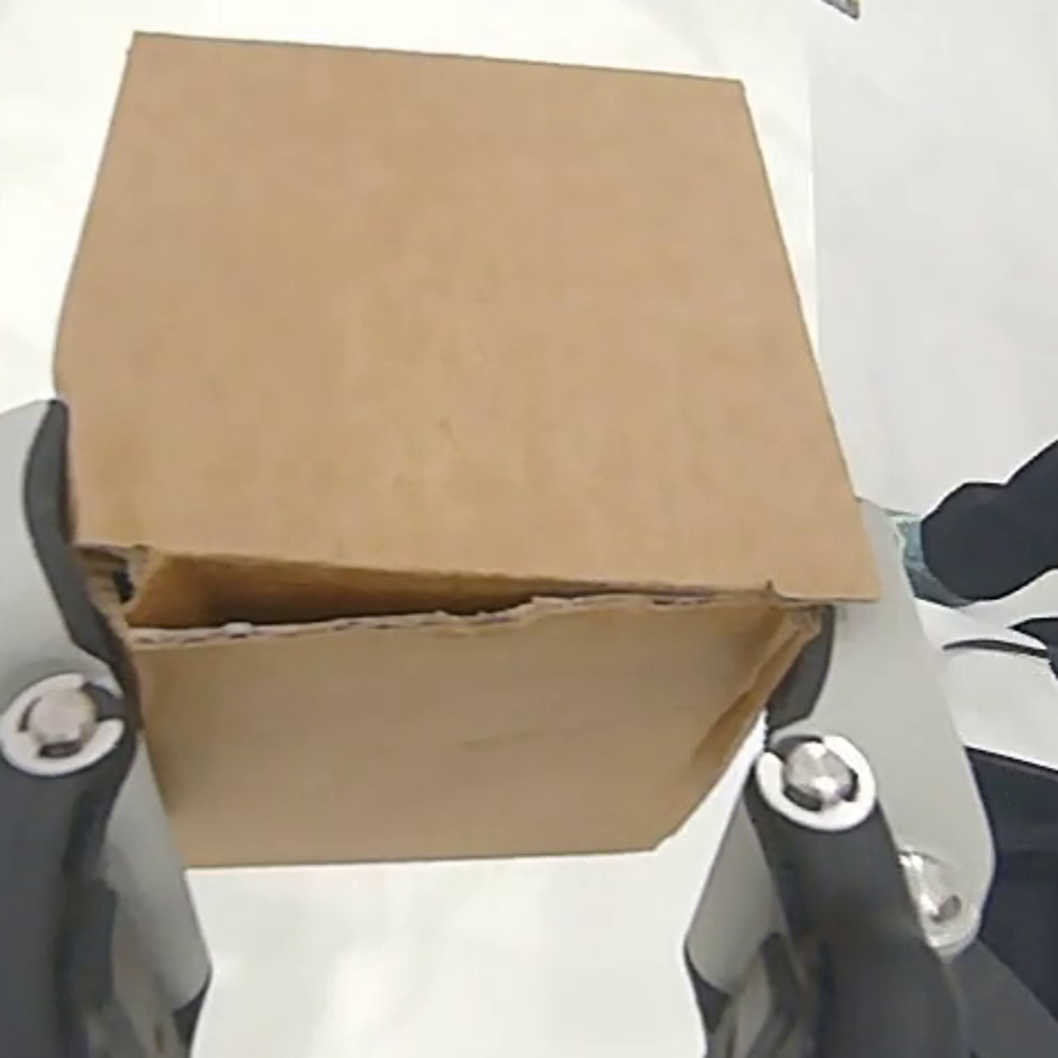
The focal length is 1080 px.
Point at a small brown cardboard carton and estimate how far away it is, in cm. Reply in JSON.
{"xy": [468, 517], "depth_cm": 10.2}
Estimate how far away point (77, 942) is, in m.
0.074
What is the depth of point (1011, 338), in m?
1.774
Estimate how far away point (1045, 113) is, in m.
2.133
